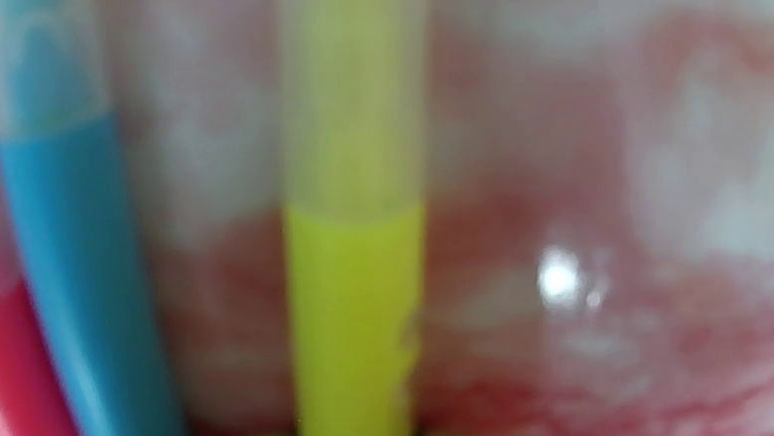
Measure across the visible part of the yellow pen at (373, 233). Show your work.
Real span ≈ 1.5 cm
Endpoints: (285, 233), (423, 233)
Apparent span = 423 − 285 = 138 px
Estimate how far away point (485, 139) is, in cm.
7.7
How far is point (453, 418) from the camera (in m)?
0.089
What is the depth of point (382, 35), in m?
0.065
